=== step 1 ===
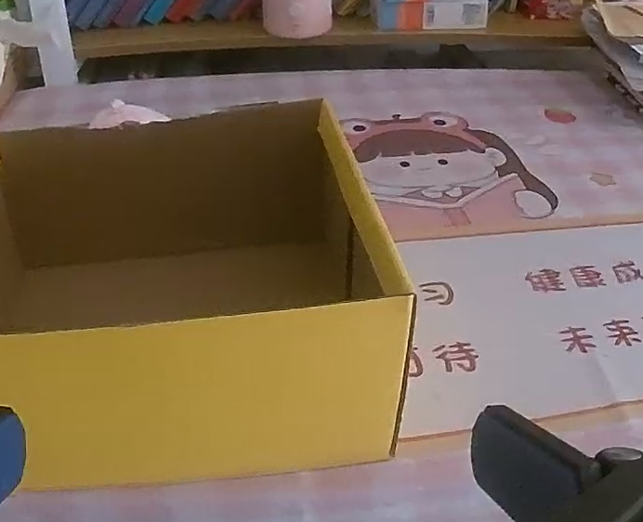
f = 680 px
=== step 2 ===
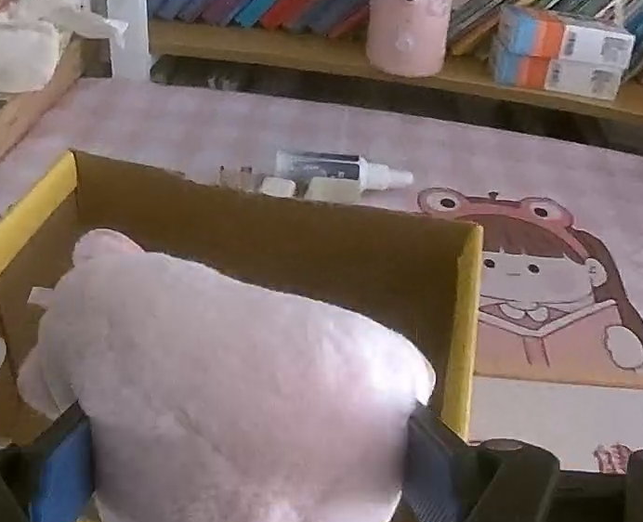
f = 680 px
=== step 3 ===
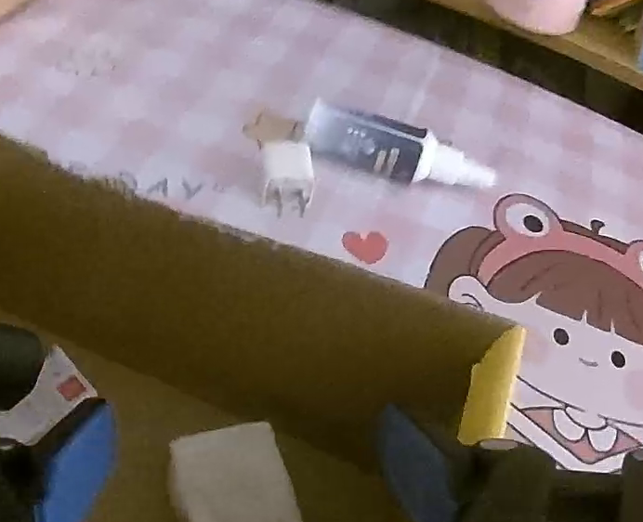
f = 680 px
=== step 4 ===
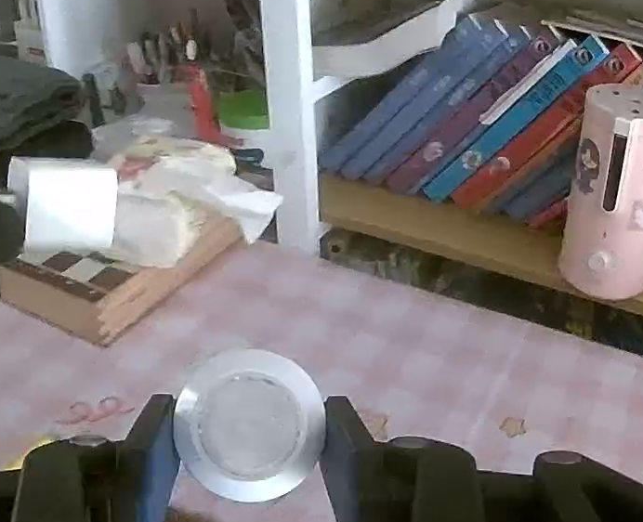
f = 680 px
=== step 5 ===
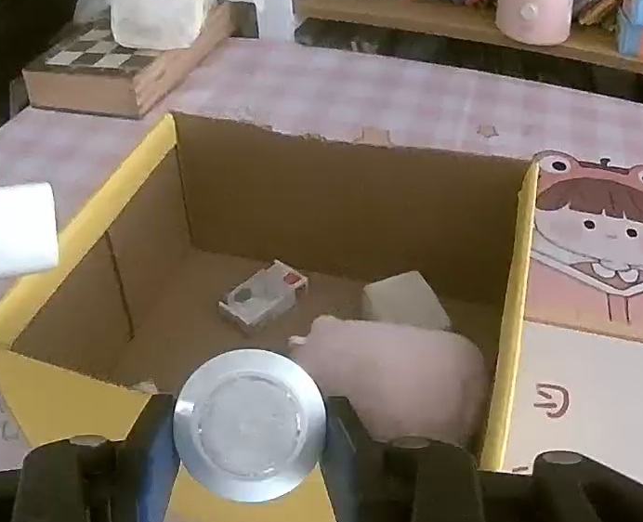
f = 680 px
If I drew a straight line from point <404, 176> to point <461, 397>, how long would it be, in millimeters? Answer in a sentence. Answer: The real-world distance between point <404, 176> and point <461, 397> is approximately 149 millimetres.
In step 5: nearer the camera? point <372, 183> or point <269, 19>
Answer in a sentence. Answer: In the depth comparison of point <372, 183> and point <269, 19>, the closer one is point <372, 183>.
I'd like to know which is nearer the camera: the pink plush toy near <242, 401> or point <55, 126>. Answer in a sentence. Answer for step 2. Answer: Of the pink plush toy near <242, 401> and point <55, 126>, the lower depth value goes to the pink plush toy near <242, 401>.
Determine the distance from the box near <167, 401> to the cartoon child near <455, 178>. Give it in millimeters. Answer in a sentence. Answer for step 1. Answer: The distance from the box near <167, 401> to the cartoon child near <455, 178> is 390 millimetres.
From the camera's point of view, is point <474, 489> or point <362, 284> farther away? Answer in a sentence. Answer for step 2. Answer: From the camera's viewpoint, the farther of point <362, 284> and point <474, 489> is point <362, 284>.
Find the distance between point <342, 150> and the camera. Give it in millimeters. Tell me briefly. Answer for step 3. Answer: Point <342, 150> has a depth from the camera of 409 millimetres.
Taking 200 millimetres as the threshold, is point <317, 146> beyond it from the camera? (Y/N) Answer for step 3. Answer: Y
